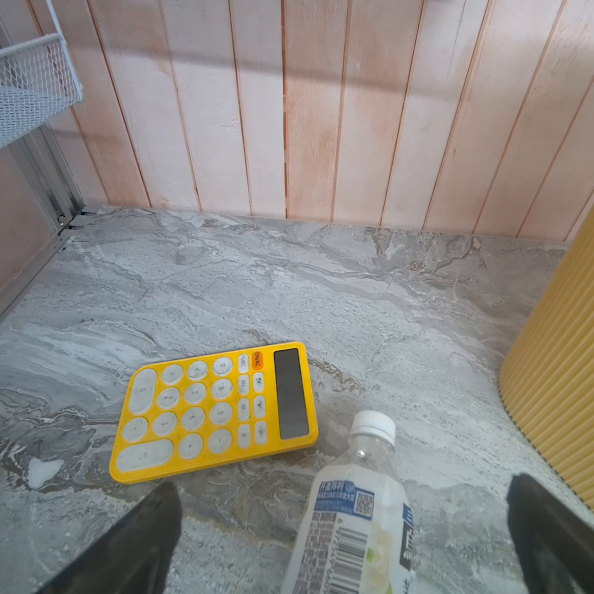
Which of the yellow calculator or the bottle @ [352, 555] could the wrist camera touch with a shorter straight move?
the bottle
If the arm was aimed at the yellow calculator but stopped at the bottle @ [352, 555], on which side of its target did it miss, right or left?
right
Sweeping a vertical line from the image's left edge toward its right, would it reach the bottle @ [352, 555] before the yellow calculator?
no
Dragging both straight at the camera, does the bottle @ [352, 555] reach it before the yellow calculator?
yes
